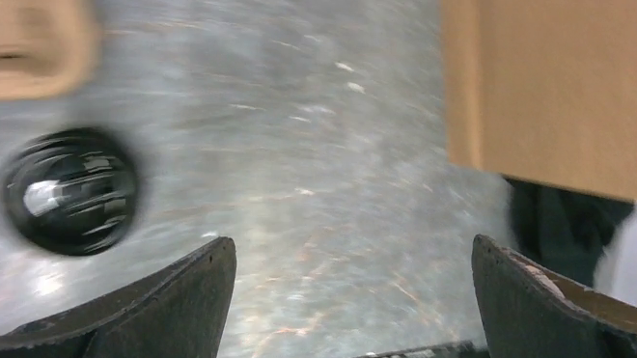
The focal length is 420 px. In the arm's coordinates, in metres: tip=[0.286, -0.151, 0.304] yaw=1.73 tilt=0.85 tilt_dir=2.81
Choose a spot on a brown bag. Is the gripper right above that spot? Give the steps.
Brown bag: at (601, 57)
Going straight down, the gripper lands at: (212, 172)
Offset right in the picture ~ 0.271 m
Offset up in the picture ~ 0.095 m
Picture right, in the arm's axes = (cos(yaw), sin(yaw)) = (cos(1.73), sin(1.73)) = (-0.159, 0.987)
Picture up, in the arm's axes = (-sin(yaw), cos(yaw)) = (-0.987, -0.159)
Move = offset right * picture right + offset up * picture up = 0.271 * (-0.159, 0.987) + 0.095 * (-0.987, -0.159) = (-0.137, 0.252) m
Goal = tip + move = (0.286, -0.151) + (-0.137, 0.252) = (0.149, 0.101) m
Length of the move = sqrt((-0.137)**2 + 0.252**2) = 0.287 m
Lined up (within 0.02 m)? 0.287 >= 0.02, so no
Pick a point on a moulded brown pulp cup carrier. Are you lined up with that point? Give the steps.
Moulded brown pulp cup carrier: at (18, 26)
Going straight down, the gripper lands at: (212, 172)
Offset right in the picture ~ -0.133 m
Offset up in the picture ~ 0.117 m
Picture right, in the arm's axes = (cos(yaw), sin(yaw)) = (cos(1.73), sin(1.73)) = (-0.159, 0.987)
Picture up, in the arm's axes = (-sin(yaw), cos(yaw)) = (-0.987, -0.159)
Move = offset right * picture right + offset up * picture up = -0.133 * (-0.159, 0.987) + 0.117 * (-0.987, -0.159) = (-0.094, -0.150) m
Goal = tip + move = (0.286, -0.151) + (-0.094, -0.150) = (0.192, -0.301) m
Length of the move = sqrt((-0.094)**2 + (-0.150)**2) = 0.177 m
Lined up (within 0.02 m)? 0.177 >= 0.02, so no
